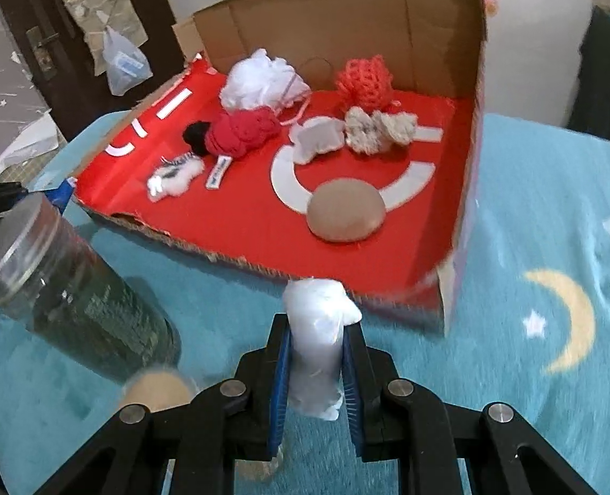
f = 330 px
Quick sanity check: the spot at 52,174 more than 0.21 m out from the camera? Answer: Yes
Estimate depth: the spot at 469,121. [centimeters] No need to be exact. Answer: 25 cm
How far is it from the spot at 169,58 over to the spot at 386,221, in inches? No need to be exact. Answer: 67 in
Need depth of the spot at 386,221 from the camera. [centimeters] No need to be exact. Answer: 21 cm
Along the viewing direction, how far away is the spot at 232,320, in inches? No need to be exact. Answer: 8 in
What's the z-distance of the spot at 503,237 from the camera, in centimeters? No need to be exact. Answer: 19 cm
